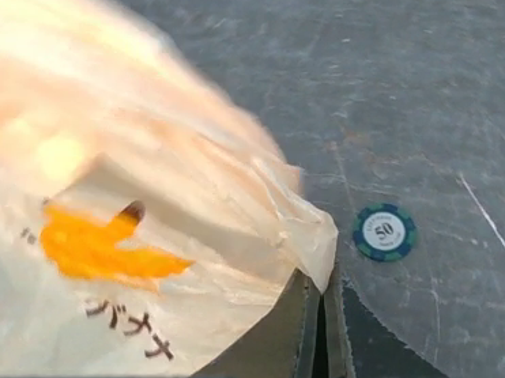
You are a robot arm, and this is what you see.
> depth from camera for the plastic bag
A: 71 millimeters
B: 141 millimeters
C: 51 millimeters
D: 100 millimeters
B
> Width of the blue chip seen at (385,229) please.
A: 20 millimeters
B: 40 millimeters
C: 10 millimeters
B
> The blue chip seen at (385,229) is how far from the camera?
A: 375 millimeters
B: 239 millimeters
A
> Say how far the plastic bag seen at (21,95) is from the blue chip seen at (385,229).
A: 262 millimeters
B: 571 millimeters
A
